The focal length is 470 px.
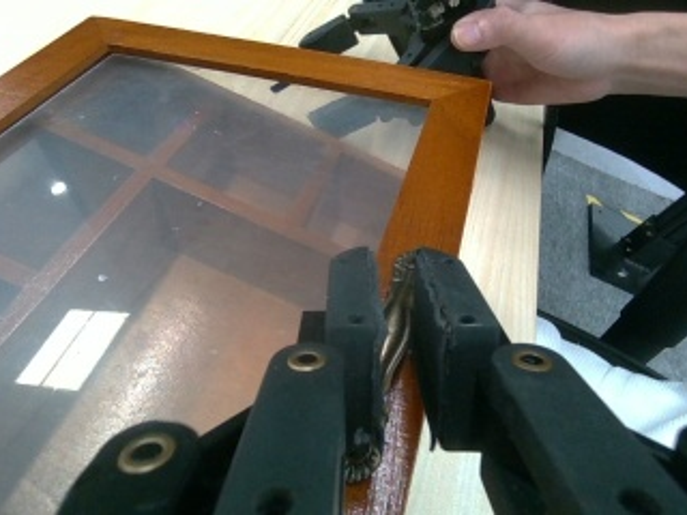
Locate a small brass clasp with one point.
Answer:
[391,322]

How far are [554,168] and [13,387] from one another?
1801mm

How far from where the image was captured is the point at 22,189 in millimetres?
184

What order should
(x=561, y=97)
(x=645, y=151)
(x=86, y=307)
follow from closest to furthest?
(x=86, y=307) < (x=561, y=97) < (x=645, y=151)

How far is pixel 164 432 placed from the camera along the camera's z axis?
0.061 metres

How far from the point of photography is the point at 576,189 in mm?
1624

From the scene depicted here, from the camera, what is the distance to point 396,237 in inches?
6.51

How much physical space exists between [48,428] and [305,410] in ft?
0.291

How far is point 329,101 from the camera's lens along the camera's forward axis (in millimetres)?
232

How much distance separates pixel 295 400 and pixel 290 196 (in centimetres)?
13.8

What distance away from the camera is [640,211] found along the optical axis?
5.437 feet

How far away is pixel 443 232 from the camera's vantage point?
16.5 centimetres

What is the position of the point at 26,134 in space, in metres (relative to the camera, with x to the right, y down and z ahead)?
(-0.138, -0.054, 0.203)

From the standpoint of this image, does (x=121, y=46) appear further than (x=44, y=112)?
Yes

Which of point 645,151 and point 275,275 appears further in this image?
point 645,151

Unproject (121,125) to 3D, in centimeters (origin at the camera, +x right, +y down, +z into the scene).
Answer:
(-10.2, -6.0, 21.3)

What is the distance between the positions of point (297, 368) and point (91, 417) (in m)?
0.079

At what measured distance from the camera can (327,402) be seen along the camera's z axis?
6.3 centimetres
